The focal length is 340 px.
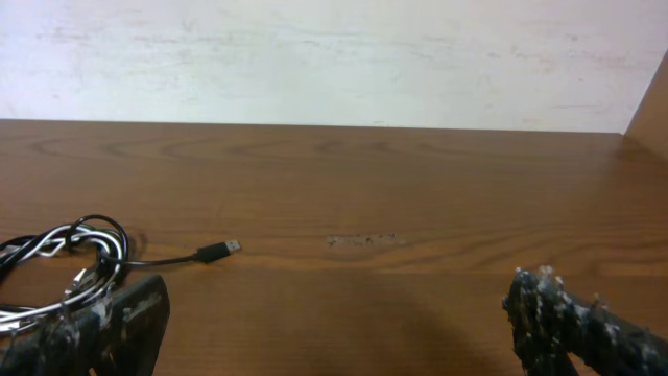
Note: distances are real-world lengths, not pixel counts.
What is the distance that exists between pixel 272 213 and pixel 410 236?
0.16m

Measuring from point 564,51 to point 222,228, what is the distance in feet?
1.95

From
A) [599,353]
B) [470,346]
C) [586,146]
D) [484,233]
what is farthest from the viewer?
[586,146]

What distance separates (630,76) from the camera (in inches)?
22.37

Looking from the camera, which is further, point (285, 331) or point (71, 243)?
point (71, 243)

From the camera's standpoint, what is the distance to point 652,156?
54.5cm

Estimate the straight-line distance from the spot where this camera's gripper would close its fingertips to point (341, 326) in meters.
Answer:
0.19

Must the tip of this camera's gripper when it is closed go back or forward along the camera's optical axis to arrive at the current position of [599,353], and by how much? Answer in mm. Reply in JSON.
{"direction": "back", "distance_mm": 31}

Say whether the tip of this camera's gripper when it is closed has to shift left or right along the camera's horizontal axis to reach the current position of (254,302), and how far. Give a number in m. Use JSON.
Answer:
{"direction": "left", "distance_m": 0.065}

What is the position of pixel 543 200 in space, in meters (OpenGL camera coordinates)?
(0.271, -0.017, -0.429)

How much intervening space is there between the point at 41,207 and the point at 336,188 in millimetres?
348

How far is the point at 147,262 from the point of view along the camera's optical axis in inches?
12.47

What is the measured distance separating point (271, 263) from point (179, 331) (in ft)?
0.32

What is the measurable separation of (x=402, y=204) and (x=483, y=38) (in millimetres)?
330

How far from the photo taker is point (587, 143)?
0.58 meters

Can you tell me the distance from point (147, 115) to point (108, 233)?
0.34 meters

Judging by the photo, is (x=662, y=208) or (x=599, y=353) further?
(x=662, y=208)

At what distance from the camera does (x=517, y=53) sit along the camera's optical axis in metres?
0.55

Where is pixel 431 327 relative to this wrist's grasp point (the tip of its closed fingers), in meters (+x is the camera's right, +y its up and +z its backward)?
(0.082, -0.079, -0.178)

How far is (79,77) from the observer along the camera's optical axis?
56.0cm

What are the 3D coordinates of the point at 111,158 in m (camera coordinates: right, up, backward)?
(-0.320, 0.041, -0.489)

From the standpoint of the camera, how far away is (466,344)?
10.27 inches

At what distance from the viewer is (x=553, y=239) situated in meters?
0.36

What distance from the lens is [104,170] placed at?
461 millimetres

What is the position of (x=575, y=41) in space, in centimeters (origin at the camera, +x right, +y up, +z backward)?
(39.5, 23.4, -54.2)

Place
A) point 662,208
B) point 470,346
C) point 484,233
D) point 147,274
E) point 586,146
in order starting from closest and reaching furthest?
point 470,346
point 147,274
point 484,233
point 662,208
point 586,146

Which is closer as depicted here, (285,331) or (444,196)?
(285,331)
